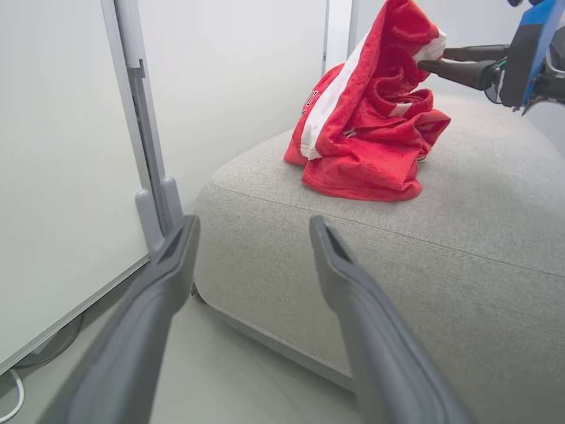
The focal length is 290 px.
Taking depth into account, the point at (x=182, y=352) and the point at (x=327, y=365) are 12 inches apart.
The distance from the camera to the point at (x=29, y=114) is 15 inches.
The camera is separated from the bracket at (x=160, y=208) by 27 inches.
The white wall panel at (x=5, y=148) lies at roughly 15 inches from the camera.
